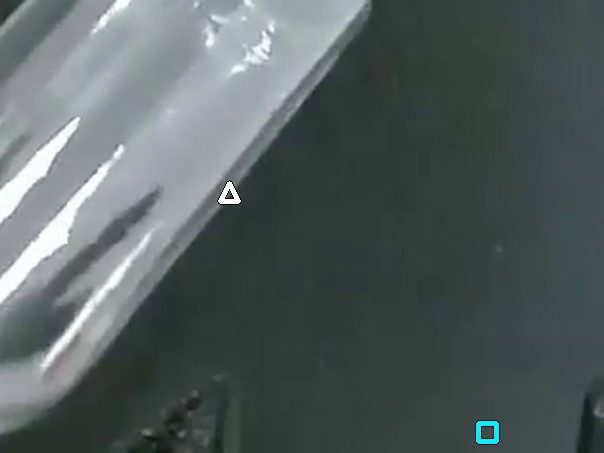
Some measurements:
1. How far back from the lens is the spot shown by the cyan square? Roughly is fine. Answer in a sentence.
The distance between the lens and the spot shown by the cyan square is 218 mm.
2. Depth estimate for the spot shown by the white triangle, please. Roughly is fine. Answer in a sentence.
The range from the camera to the spot shown by the white triangle is 170 mm.
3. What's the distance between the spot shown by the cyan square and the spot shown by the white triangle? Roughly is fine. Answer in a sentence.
The spot shown by the cyan square and the spot shown by the white triangle are 98 mm apart.
